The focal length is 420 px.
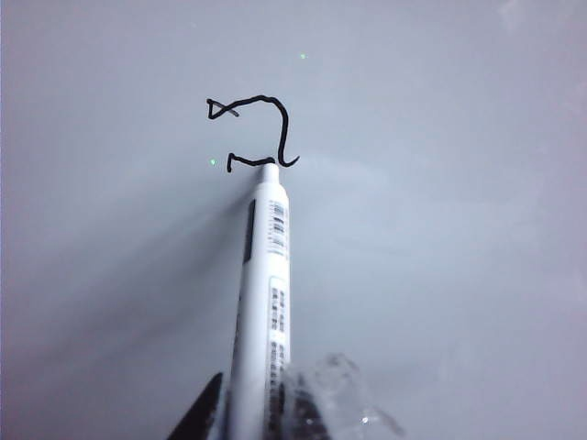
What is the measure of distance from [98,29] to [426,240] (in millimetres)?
158

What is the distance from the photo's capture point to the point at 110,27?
0.168 meters

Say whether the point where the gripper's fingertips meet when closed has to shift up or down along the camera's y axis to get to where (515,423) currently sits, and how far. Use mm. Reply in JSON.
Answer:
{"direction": "down", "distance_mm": 58}

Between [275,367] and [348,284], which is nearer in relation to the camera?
[275,367]

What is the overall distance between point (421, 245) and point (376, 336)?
0.048 m

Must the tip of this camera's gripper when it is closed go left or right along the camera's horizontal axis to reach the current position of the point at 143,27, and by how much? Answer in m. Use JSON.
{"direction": "left", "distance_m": 0.053}

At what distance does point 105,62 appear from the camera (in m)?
0.172

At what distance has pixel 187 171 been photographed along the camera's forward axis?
18.3 cm

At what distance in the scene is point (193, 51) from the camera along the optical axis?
166 millimetres

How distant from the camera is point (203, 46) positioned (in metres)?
0.164

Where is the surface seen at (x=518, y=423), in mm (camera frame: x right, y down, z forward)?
(101, 95, 193)

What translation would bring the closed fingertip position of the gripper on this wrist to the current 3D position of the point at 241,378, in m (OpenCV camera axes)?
(-0.005, 0.001, 0.003)

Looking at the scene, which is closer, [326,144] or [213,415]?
[213,415]

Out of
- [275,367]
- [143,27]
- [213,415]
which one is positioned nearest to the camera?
[213,415]

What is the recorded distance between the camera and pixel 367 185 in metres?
0.171

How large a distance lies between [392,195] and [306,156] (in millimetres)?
38

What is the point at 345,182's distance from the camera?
172mm

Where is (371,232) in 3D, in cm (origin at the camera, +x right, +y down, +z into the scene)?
(3.0, 0.6, 17.5)

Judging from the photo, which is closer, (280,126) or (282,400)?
(282,400)

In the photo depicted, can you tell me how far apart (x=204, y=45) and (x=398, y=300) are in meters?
0.133

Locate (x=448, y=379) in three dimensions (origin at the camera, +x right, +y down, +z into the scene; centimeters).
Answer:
(6.8, 7.3, 19.1)

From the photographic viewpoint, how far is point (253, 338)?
107mm

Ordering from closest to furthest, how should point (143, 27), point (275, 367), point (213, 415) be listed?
point (213, 415) → point (275, 367) → point (143, 27)

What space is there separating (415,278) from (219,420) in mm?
116

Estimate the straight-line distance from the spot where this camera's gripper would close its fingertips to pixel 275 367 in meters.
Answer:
0.008

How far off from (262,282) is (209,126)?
8.3 cm

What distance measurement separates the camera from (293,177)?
0.569ft
